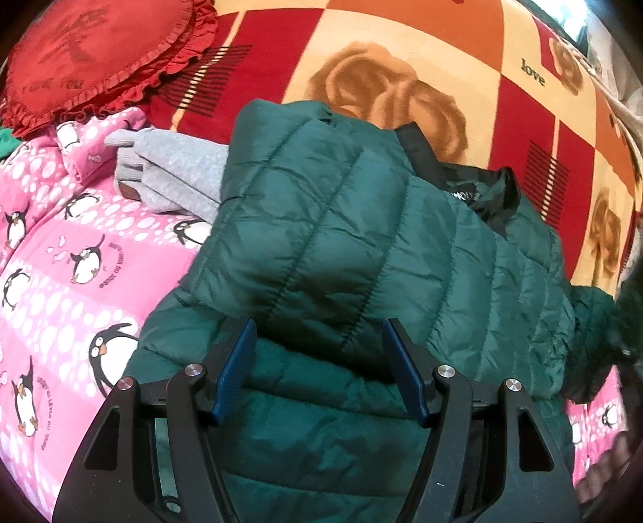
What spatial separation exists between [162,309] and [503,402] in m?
0.17

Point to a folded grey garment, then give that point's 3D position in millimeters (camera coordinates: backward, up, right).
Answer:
(181, 172), at (-191, 83, -126)

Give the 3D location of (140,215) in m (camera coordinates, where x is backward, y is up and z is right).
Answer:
(-0.210, 0.051, -0.189)

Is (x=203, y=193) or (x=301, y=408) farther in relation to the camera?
(x=203, y=193)

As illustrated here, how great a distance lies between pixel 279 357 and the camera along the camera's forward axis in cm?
12.5

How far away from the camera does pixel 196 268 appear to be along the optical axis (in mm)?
137

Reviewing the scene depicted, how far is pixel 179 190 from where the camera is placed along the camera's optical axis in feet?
0.65

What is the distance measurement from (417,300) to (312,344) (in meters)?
0.06

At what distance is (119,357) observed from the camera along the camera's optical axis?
0.11 meters

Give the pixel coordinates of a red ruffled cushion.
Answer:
(96, 60)

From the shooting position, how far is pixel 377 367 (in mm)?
129

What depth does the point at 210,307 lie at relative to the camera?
5.15 inches

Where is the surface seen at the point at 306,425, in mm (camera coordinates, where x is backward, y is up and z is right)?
(-104, -80, -6)

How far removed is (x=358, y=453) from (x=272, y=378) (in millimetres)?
60

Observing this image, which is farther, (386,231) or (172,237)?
(172,237)

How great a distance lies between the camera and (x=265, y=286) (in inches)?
4.94

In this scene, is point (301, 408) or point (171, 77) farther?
point (171, 77)

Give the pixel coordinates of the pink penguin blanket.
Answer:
(60, 262)

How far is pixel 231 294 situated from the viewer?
12.7cm

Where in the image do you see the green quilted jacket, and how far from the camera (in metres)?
(342, 241), 0.129 metres

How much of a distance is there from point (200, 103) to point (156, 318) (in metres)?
0.27
